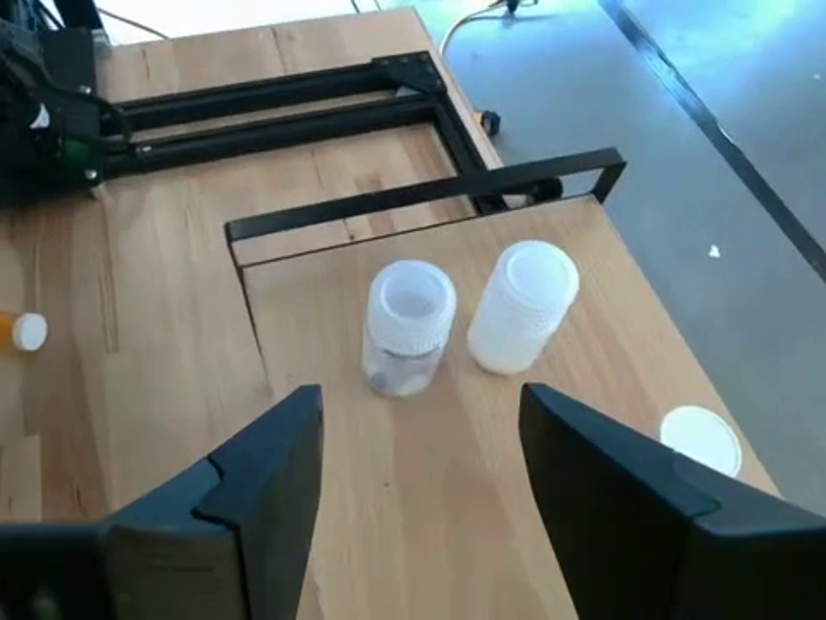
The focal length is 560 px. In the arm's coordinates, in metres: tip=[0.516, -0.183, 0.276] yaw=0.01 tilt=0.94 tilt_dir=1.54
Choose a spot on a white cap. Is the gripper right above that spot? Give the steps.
White cap: pixel (697, 433)
Going straight down, the gripper lands at: (390, 537)
Offset right in the picture ≈ 0.096 m
Offset up in the picture ≈ 0.021 m
Picture right, in the arm's axes = (cos(yaw), sin(yaw)) = (cos(0.01), sin(0.01)) = (1.000, 0.010)
Picture up, in the arm's axes = (-sin(yaw), cos(yaw)) = (-0.010, 1.000)
Move = offset right × picture right + offset up × picture up = 0.096 × (1.000, 0.010) + 0.021 × (-0.010, 1.000) = (0.096, 0.022) m
Target = tip + move = (0.516, -0.183) + (0.096, 0.022) = (0.612, -0.161) m
Length of the move = √(0.096² + 0.022²) = 0.098 m
Lined up (within 0.02 m)? 0.098 ≥ 0.02, so no
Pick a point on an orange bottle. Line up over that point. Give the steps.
Orange bottle: pixel (0, 329)
Going straight down, the gripper lands at: (390, 537)
Offset right in the picture ≈ -0.279 m
Offset up in the picture ≈ 0.167 m
Picture right, in the arm's axes = (cos(yaw), sin(yaw)) = (cos(0.01), sin(0.01)) = (1.000, 0.010)
Picture up, in the arm's axes = (-sin(yaw), cos(yaw)) = (-0.010, 1.000)
Move = offset right × picture right + offset up × picture up = -0.279 × (1.000, 0.010) + 0.167 × (-0.010, 1.000) = (-0.281, 0.164) m
Target = tip + move = (0.516, -0.183) + (-0.281, 0.164) = (0.235, -0.019) m
Length of the move = √((-0.281)² + 0.164²) = 0.325 m
Lined up already (within 0.02 m)? 0.325 ≥ 0.02, so no
